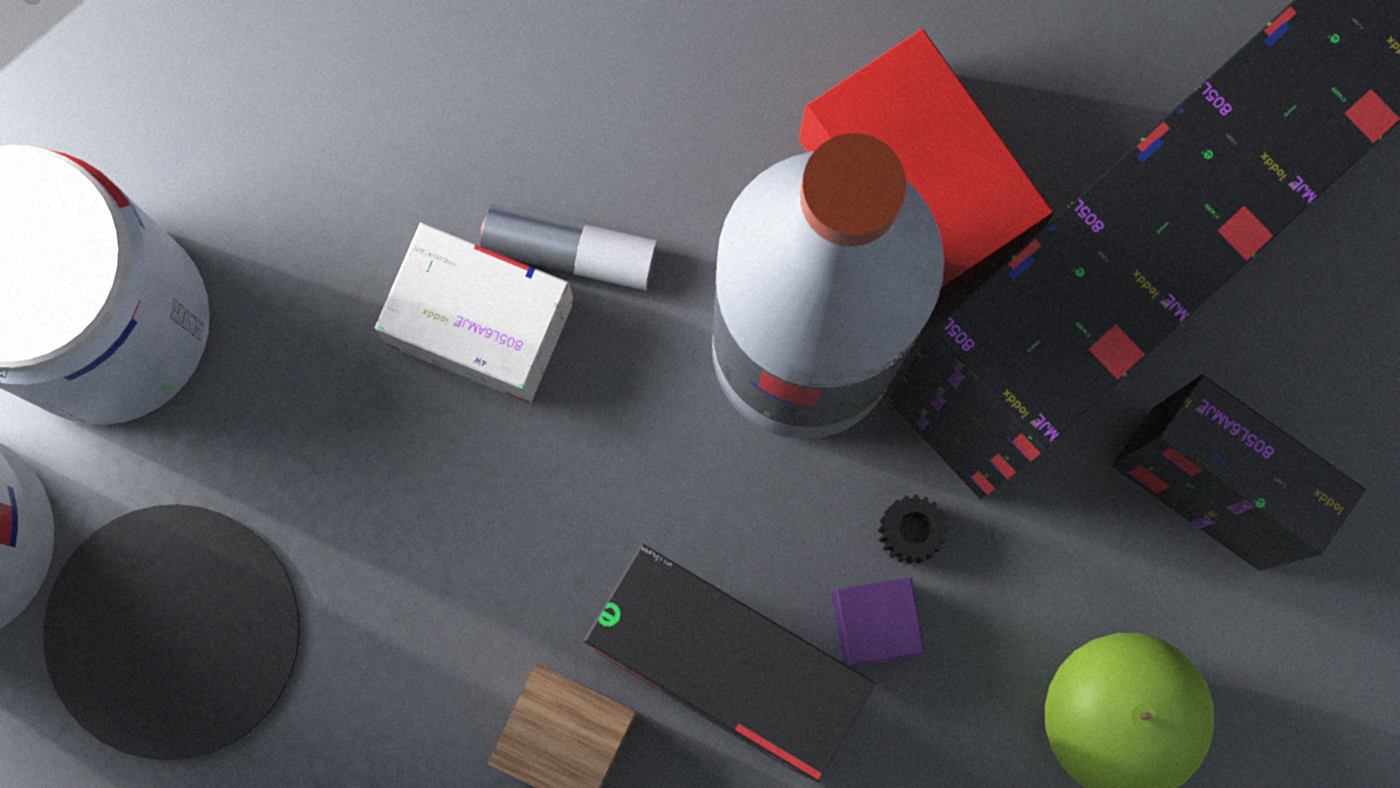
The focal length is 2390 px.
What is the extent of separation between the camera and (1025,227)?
0.94 m

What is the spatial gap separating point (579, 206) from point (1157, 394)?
0.824 ft

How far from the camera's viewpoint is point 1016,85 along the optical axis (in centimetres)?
100.2

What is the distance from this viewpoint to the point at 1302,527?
878mm

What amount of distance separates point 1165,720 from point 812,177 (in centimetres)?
32.1

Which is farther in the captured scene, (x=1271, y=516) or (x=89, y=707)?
(x=89, y=707)

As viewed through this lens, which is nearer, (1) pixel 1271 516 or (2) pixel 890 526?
(1) pixel 1271 516

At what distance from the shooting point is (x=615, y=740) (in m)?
0.92

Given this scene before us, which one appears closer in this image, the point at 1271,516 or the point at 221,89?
the point at 1271,516

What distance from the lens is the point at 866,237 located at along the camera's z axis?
2.271 ft

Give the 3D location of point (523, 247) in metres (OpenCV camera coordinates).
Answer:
(-0.072, -0.060, 0.972)

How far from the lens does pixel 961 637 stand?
970 millimetres

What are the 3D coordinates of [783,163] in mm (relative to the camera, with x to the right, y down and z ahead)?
(28, -77, 802)

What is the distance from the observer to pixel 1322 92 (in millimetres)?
819

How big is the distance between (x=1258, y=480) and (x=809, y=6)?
282 mm

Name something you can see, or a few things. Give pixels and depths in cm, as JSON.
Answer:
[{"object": "box", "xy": [938, 155], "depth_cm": 93.9}]

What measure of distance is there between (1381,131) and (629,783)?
387 mm

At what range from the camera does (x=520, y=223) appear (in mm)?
972
